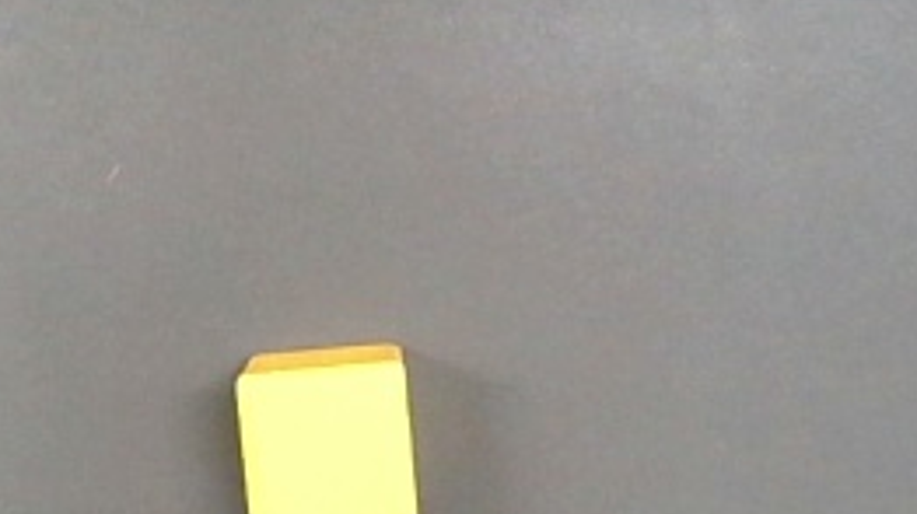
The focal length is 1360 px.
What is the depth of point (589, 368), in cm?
45.2
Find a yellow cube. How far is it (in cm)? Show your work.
Pixel: (327, 431)
Opposite edges: (244, 447), (411, 432)
Size in the image = √((411 − 244)² + (447 − 432)²) = 168 px
Real size ≈ 5.0 cm
Distance = focal length × real size ÷ size in the image = 1360 × 5.0 ÷ 168 = 40.5 cm
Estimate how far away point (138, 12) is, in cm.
44.3
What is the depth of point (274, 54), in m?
0.443
